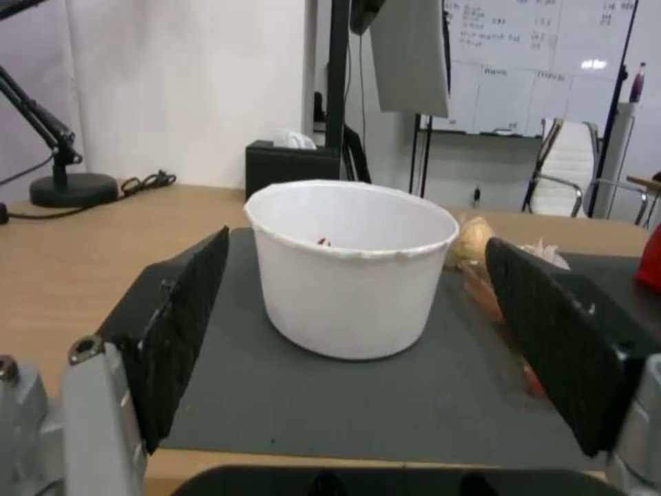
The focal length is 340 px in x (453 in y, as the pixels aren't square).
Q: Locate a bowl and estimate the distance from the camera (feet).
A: [351, 266], 0.9 feet
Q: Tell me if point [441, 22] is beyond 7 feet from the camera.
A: No
